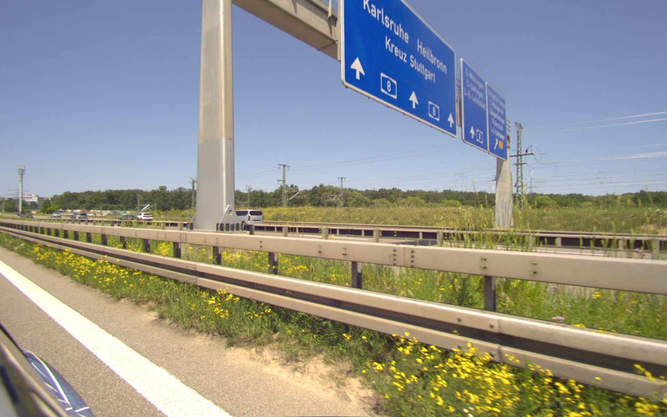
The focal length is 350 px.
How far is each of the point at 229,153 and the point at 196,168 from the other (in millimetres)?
1103

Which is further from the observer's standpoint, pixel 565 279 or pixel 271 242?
pixel 271 242

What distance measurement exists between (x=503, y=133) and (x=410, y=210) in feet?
47.6

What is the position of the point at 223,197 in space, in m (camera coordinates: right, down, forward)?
(-2.27, -0.20, 7.52)

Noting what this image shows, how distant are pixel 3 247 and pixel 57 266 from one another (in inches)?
385

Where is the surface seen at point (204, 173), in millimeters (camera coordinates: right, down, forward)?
(-2839, -744, 7944)

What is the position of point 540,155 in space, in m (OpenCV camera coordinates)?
(25.00, -5.99, 40.93)

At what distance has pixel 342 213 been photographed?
4156 centimetres

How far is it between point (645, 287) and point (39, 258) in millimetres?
13254

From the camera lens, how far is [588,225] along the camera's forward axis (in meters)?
25.8

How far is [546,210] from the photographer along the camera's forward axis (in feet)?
95.4

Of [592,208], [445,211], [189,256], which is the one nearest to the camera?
[189,256]

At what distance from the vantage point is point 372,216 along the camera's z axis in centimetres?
3837

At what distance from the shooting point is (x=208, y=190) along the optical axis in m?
7.83

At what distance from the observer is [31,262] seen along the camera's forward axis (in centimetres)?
1088

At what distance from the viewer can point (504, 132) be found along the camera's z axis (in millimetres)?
24011

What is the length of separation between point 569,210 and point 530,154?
14856 mm

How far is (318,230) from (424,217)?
92.8ft

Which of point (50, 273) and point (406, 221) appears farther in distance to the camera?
point (406, 221)

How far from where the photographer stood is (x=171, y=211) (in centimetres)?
7147

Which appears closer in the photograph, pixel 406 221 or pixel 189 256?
pixel 189 256

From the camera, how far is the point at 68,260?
8.26 meters

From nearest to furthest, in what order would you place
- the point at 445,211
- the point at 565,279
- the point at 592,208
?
the point at 565,279, the point at 592,208, the point at 445,211
